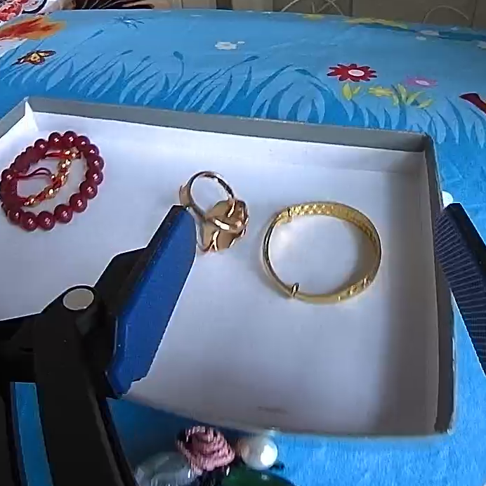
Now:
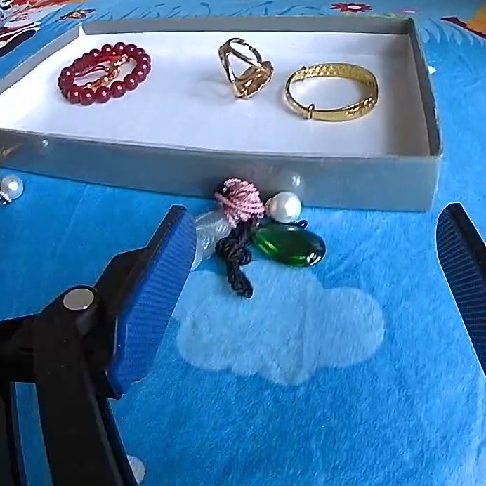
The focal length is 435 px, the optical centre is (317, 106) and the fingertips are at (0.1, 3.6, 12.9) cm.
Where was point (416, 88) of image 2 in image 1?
[430, 258]
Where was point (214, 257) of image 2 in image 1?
out of view
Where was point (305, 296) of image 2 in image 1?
out of view
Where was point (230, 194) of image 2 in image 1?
[193, 446]
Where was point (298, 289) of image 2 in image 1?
out of view
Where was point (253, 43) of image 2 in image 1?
[226, 174]
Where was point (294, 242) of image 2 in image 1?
out of view
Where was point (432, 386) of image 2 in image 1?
out of view
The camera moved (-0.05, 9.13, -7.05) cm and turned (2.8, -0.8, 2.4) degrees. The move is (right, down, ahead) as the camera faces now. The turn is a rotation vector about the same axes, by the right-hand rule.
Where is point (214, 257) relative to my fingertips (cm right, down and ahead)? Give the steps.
Match in image 1: out of view, so can't triangulate
Depth by eye ≈ 17.1 cm
Right of the camera ≈ -4.3 cm
Down from the camera ≈ 6.3 cm
From the fingertips = (right, down, depth) - fingertips = (-4.3, 6.3, 17.1) - (0.1, 3.6, 12.9) = (-4.4, 2.7, 4.2) cm
Between the fingers? no
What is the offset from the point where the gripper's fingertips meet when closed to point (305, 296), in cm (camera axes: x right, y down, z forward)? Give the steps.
Match in image 1: out of view, so can't triangulate
Depth by eye ≈ 15.6 cm
Right of the camera ≈ -0.4 cm
Down from the camera ≈ 7.3 cm
From the fingertips = (right, down, depth) - fingertips = (-0.4, 7.3, 15.6) - (0.1, 3.6, 12.9) = (-0.5, 3.7, 2.7) cm
Between the fingers? no
